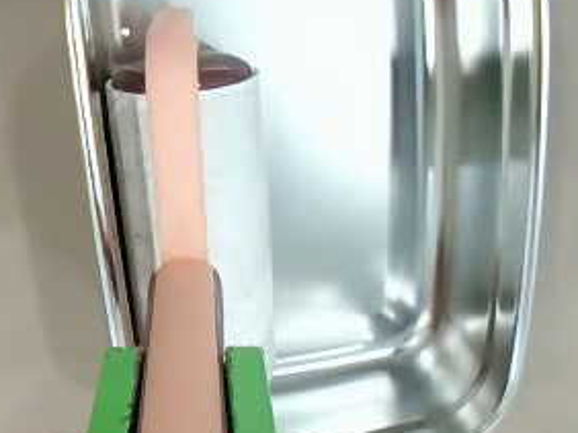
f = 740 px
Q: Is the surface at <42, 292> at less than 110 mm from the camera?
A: No.
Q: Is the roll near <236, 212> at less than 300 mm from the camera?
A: Yes.
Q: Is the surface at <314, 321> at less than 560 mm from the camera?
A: Yes.
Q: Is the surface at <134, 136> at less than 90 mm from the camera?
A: No.
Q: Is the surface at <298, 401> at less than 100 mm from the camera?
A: No.
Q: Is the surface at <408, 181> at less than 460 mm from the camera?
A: Yes.
